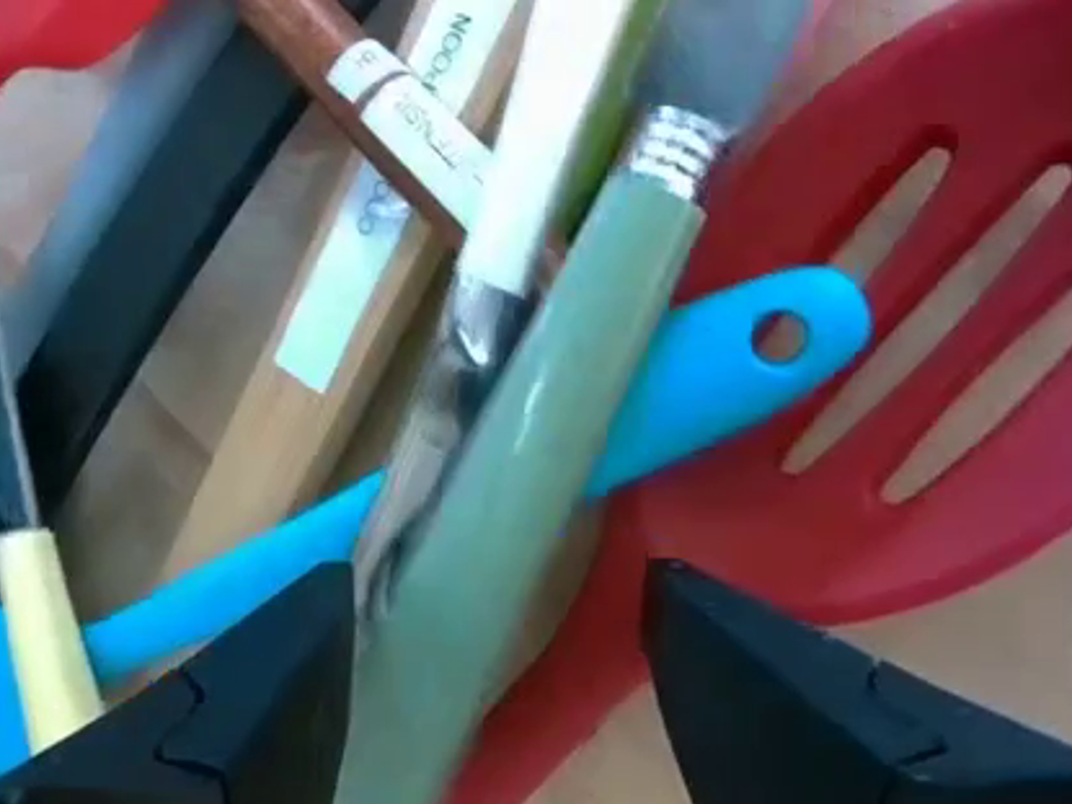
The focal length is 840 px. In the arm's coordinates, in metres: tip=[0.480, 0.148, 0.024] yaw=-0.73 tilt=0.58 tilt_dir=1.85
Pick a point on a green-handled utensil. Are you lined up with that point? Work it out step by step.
Green-handled utensil: at (507, 492)
Where the gripper would land: (520, 606)
Error right in the picture ≈ 0.001 m
Error up in the picture ≈ 0.016 m
Picture right, in the arm's axes = (cos(yaw), sin(yaw)) = (cos(-0.73), sin(-0.73)) = (0.745, -0.667)
Picture up, in the arm's axes = (-sin(yaw), cos(yaw)) = (0.667, 0.745)
Move = error right × picture right + error up × picture up = 0.001 × (0.745, -0.667) + 0.016 × (0.667, 0.745) = (0.011, 0.011) m
New position = tip + move = (0.480, 0.148) + (0.011, 0.011) = (0.491, 0.159) m
Distance to move = √(0.011² + 0.011²) = 0.016 m
Lined up (within 0.02 m)? 0.016 < 0.02, so yes
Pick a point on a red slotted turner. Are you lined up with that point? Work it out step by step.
Red slotted turner: at (1011, 311)
Where the gripper would land: (520, 606)
Error right in the picture ≈ 0.054 m
Error up in the picture ≈ 0.037 m
Picture right, in the arm's axes = (cos(yaw), sin(yaw)) = (cos(-0.73), sin(-0.73)) = (0.745, -0.667)
Picture up, in the arm's axes = (-sin(yaw), cos(yaw)) = (0.667, 0.745)
Move = error right × picture right + error up × picture up = 0.054 × (0.745, -0.667) + 0.037 × (0.667, 0.745) = (0.065, -0.008) m
New position = tip + move = (0.480, 0.148) + (0.065, -0.008) = (0.545, 0.140) m
Distance to move = √(0.065² + (-0.008)²) = 0.065 m
Lined up (within 0.02 m)? 0.065 ≥ 0.02, so no
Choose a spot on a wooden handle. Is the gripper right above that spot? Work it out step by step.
Wooden handle: at (368, 270)
Where the gripper would land: (520, 606)
Error right in the picture ≈ -0.029 m
Error up in the picture ≈ 0.047 m
Picture right, in the arm's axes = (cos(yaw), sin(yaw)) = (cos(-0.73), sin(-0.73)) = (0.745, -0.667)
Picture up, in the arm's axes = (-sin(yaw), cos(yaw)) = (0.667, 0.745)
Move = error right × picture right + error up × picture up = -0.029 × (0.745, -0.667) + 0.047 × (0.667, 0.745) = (0.010, 0.054) m
New position = tip + move = (0.480, 0.148) + (0.010, 0.054) = (0.490, 0.202) m
Distance to move = √(0.010² + 0.054²) = 0.055 m
Lined up (within 0.02 m)? 0.055 ≥ 0.02, so no
